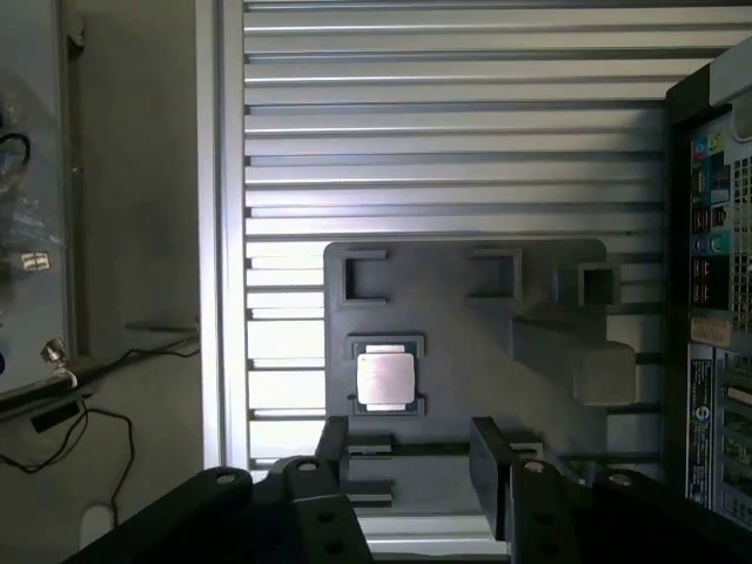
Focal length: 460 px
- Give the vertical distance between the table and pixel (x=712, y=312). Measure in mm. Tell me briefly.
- Pixel (x=712, y=312) is 37 millimeters above the table.
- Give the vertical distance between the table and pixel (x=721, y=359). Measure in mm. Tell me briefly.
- Measured up from the table, pixel (x=721, y=359) is at 21 millimeters.
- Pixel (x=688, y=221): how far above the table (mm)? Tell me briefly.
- Pixel (x=688, y=221) is 16 millimeters above the table.
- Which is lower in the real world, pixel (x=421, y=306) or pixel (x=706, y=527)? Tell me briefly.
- Of pixel (x=421, y=306) and pixel (x=706, y=527), pixel (x=421, y=306) is lower.
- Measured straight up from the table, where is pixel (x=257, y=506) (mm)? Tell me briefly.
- Relative to the table, the height of pixel (x=257, y=506) is 262 millimeters.
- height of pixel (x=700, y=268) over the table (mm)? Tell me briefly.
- Relative to the table, the height of pixel (x=700, y=268) is 25 millimeters.
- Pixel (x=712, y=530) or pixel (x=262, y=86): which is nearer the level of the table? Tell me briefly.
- Of pixel (x=712, y=530) and pixel (x=262, y=86), pixel (x=262, y=86) is lower.
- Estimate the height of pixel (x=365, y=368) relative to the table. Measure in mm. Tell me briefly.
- Measured up from the table, pixel (x=365, y=368) is at 19 millimeters.
